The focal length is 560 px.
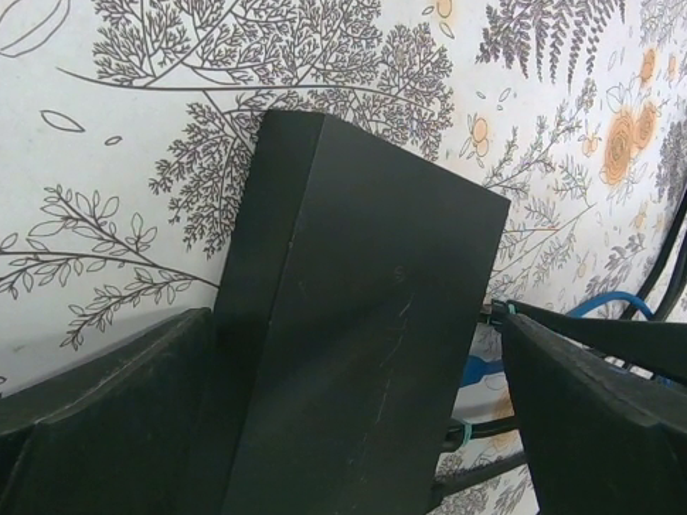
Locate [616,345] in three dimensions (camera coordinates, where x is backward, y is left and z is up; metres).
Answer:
(-0.205, -0.103, -0.033)

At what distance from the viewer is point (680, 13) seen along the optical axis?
35.2 centimetres

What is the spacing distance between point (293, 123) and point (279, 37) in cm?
2.8

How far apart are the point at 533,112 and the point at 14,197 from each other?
0.698ft

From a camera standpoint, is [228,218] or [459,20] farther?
[459,20]

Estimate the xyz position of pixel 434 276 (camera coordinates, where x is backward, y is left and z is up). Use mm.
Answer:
(-183, -30, -6)

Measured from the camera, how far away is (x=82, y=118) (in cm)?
12.3

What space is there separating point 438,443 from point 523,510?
0.189 m

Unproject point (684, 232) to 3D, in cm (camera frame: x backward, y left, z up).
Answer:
(-46.3, -29.3, 2.1)

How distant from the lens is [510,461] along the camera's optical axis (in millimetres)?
303

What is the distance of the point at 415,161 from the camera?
0.163 meters

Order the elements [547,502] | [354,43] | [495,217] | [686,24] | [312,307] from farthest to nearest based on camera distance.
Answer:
[686,24], [495,217], [354,43], [312,307], [547,502]

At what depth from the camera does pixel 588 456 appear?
0.092 meters

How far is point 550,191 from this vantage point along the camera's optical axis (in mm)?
280

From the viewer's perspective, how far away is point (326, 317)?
15.3 centimetres

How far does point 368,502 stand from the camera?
0.612 feet

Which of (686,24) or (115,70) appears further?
(686,24)

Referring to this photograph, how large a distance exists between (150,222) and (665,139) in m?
0.377

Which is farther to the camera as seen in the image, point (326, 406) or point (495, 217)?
point (495, 217)

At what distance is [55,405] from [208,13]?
0.322 feet

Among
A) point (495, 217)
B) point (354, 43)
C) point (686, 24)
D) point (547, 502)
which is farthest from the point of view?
point (686, 24)

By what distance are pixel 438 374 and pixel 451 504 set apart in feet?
0.397

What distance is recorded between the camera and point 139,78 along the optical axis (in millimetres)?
129
